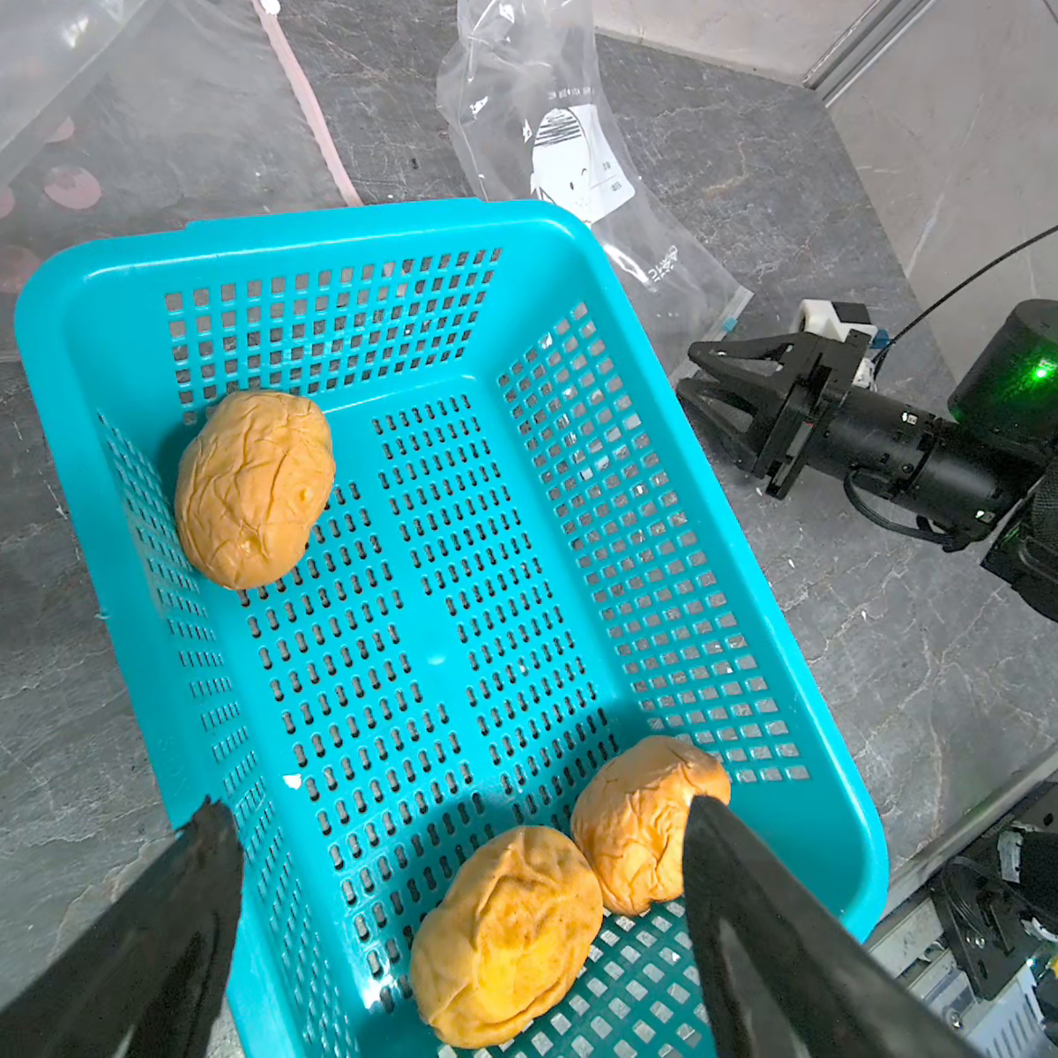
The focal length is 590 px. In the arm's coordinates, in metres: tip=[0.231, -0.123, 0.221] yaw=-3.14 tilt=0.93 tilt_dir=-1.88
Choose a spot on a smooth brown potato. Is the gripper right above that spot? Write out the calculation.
Smooth brown potato: at (503, 942)
Going straight down, the gripper lands at: (291, 794)
Gap right in the image: about 0.080 m
Gap up in the image: about -0.049 m
Image right, in the arm's axes = (cos(yaw), sin(yaw)) = (cos(-3.14), sin(-3.14)) = (-1.000, -0.002)
Image up, in the arm's axes = (-sin(yaw), cos(yaw)) = (0.002, -1.000)
Move = gap right * image right + gap up * image up = 0.080 * (-1.000, -0.002) + (-0.049) * (0.002, -1.000) = (-0.080, 0.049) m
New position = tip + move = (0.231, -0.123) + (-0.080, 0.049) = (0.151, -0.074) m
Distance to move = sqrt((-0.080)^2 + 0.049^2) = 0.094 m
Lined up (within 0.02 m)? 0.094 >= 0.02, so no
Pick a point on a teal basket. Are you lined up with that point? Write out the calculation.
Teal basket: at (527, 607)
Going straight down, the gripper lands at: (291, 794)
Gap right in the image: about 0.126 m
Gap up in the image: about 0.093 m
Image right, in the arm's axes = (cos(yaw), sin(yaw)) = (cos(-3.14), sin(-3.14)) = (-1.000, -0.002)
Image up, in the arm's axes = (-sin(yaw), cos(yaw)) = (0.002, -1.000)
Move = gap right * image right + gap up * image up = 0.126 * (-1.000, -0.002) + 0.093 * (0.002, -1.000) = (-0.126, -0.093) m
New position = tip + move = (0.231, -0.123) + (-0.126, -0.093) = (0.105, -0.216) m
Distance to move = sqrt((-0.126)^2 + (-0.093)^2) = 0.157 m
Lined up (within 0.02 m)? 0.157 >= 0.02, so no
